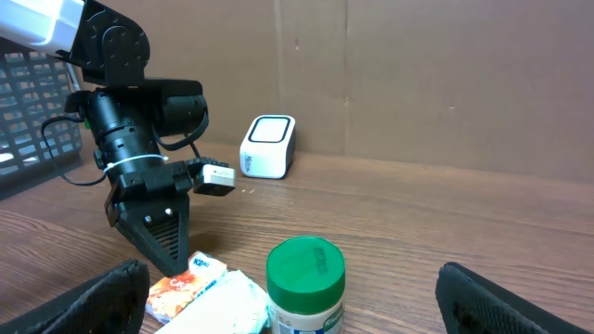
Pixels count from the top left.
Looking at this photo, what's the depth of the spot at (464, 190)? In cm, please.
Depth: 49.5 centimetres.
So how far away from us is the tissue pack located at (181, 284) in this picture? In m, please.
Its depth is about 0.308 metres.
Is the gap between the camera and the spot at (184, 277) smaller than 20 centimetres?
Nope.
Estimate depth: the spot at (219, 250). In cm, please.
That's 39.2 centimetres.
